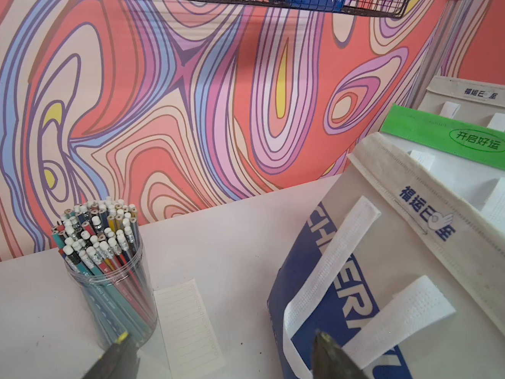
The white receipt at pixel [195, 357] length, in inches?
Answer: Approximately 5.3 in
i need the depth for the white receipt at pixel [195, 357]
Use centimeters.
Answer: Approximately 34.6 cm
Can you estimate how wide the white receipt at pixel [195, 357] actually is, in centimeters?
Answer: Approximately 6.9 cm
